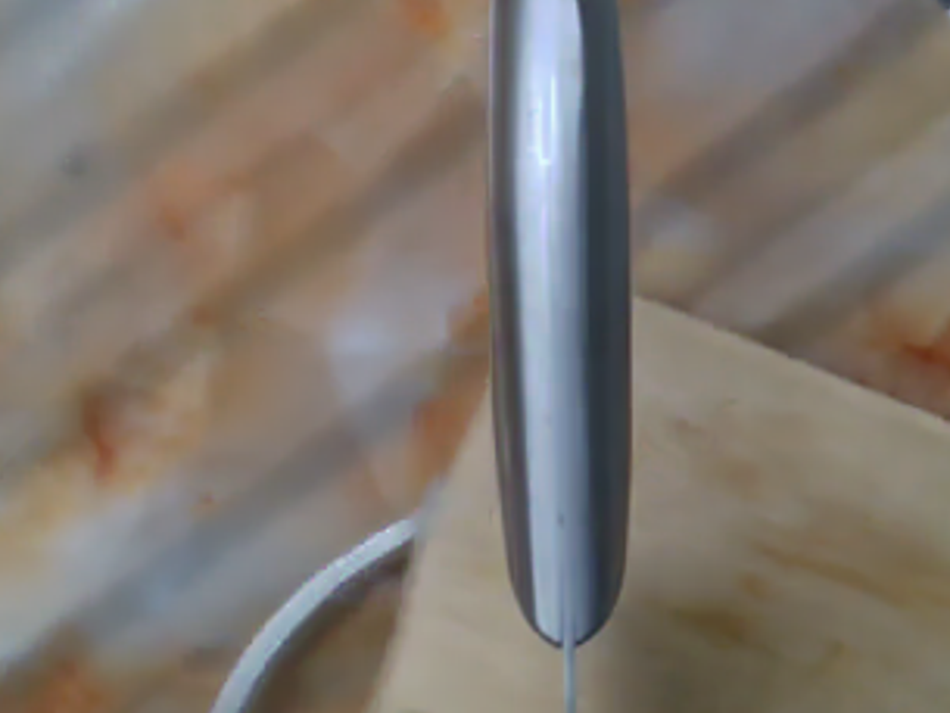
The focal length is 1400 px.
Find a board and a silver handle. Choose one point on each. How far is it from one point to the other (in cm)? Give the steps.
Board: pixel (945, 655), depth: about 29.3 cm
Silver handle: pixel (559, 51), depth: about 15.1 cm
Difference across the image: about 11.8 cm
Depth difference = 29.3 - 15.1 = 14.2 cm
Total distance = sqrt(difference across the image^2 + depth difference^2) = sqrt(11.8^2 + 14.2^2) = 18.5 cm
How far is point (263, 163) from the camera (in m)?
0.308
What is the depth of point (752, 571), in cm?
29.2
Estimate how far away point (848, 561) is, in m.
0.292
